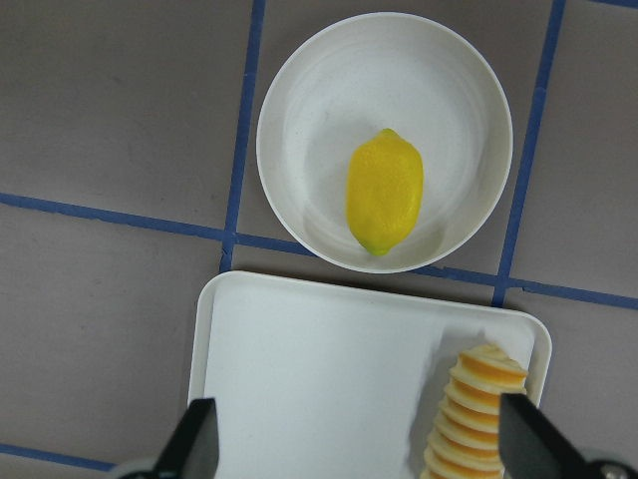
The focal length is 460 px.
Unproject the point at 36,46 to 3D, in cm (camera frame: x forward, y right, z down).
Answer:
(37.9, -23.9, -15.7)

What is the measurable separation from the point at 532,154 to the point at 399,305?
168 mm

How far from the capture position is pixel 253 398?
419 millimetres

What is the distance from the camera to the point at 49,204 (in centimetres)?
40.0

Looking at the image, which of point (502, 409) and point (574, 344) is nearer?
point (502, 409)

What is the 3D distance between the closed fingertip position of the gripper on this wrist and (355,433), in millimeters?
288

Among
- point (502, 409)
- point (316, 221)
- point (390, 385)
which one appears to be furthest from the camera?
point (390, 385)

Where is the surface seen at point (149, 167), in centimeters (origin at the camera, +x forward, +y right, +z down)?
(39.2, -15.0, -5.9)

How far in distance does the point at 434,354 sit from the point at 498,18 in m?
0.283

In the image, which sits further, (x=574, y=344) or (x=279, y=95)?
(x=574, y=344)

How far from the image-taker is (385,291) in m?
0.402

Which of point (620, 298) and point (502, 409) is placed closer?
point (502, 409)

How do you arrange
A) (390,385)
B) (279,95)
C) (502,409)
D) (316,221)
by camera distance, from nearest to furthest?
(502,409) → (279,95) → (316,221) → (390,385)

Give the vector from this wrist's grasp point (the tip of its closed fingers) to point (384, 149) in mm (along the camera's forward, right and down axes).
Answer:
(170, 32, -122)

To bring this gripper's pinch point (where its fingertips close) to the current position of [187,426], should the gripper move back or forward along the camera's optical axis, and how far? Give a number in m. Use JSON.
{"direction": "back", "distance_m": 0.033}

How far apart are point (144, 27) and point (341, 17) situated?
161 mm

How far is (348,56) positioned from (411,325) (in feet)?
0.759

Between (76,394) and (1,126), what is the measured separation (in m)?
0.248

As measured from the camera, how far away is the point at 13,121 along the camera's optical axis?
0.390 meters

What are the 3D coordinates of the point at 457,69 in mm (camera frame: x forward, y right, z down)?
(361, 103, -131)

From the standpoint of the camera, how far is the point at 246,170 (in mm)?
390

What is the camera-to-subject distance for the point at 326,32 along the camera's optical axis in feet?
1.129

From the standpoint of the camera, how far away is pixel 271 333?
40.9 centimetres

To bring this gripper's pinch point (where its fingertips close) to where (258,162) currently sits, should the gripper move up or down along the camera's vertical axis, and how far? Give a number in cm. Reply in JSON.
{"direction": "up", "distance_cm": 11.8}

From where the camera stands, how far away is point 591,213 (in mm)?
385

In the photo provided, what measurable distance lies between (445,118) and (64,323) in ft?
1.244

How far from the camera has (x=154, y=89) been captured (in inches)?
15.03
